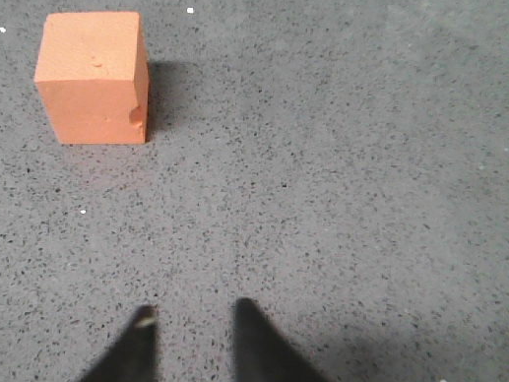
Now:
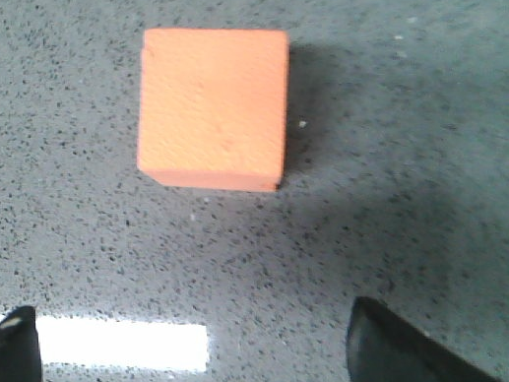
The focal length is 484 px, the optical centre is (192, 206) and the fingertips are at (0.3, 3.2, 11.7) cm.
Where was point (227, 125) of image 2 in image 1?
[99, 56]
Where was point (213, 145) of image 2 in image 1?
[88, 66]
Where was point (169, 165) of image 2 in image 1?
[56, 77]
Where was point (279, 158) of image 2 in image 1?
[132, 70]
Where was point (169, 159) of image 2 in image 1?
[57, 74]
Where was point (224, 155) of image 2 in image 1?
[96, 70]
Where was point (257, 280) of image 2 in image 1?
[131, 201]
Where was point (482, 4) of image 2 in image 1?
[277, 39]
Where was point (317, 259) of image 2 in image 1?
[177, 183]
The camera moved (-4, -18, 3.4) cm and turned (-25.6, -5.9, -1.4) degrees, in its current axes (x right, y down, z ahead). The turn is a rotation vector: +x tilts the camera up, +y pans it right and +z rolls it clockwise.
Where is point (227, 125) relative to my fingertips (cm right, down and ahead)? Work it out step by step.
Match in image 1: (99, 56)
Lens distortion: small
With the camera's turn undone = (99, 56) rotated by (25.6, 5.9, 1.4) degrees = (139, -239)
Disparity in y = -239 - 125 = -364 px
Pixels from centre = -239 - 206 = -445 px
Depth = (focal length · move down - pixels from centre · move ahead) / disparity = (484 · (-18) - (-445) · 3.4) / (-364) = (-8712 - (-1513)) / (-364) = -7199 / (-364) = 19.8 cm
Right of the camera = (x - centre x) · depth / focal length = (227 - 192) · 19.8 / 484 = 1.4 cm
Down from the camera = (y - centre y) · depth / focal length = (125 - 206) · 19.8 / 484 = -3.3 cm
From the fingertips = (right, down, depth) - fingertips = (1.4, -3.3, 19.8) - (0.3, 3.2, 11.7) = (1.1, -6.5, 8.1) cm
Between the fingers? no
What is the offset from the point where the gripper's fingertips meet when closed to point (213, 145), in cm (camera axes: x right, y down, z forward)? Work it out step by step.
Match in image 1: (88, 66)
Lens distortion: small
With the camera's turn undone = (88, 66) rotated by (25.6, 5.9, 1.4) degrees = (126, -222)
Disparity in y = -222 - 145 = -367 px
Pixels from centre = -222 - 206 = -428 px
Depth = (focal length · move down - pixels from centre · move ahead) / disparity = (484 · (-18) - (-428) · 3.4) / (-367) = (-8712 - (-1455.2)) / (-367) = -7256.8 / (-367) = 19.8 cm
Right of the camera = (x - centre x) · depth / focal length = (213 - 192) · 19.8 / 484 = 0.9 cm
Down from the camera = (y - centre y) · depth / focal length = (145 - 206) · 19.8 / 484 = -2.5 cm
From the fingertips = (right, down, depth) - fingertips = (0.9, -2.5, 19.8) - (0.3, 3.2, 11.7) = (0.6, -5.7, 8.1) cm
Between the fingers? no
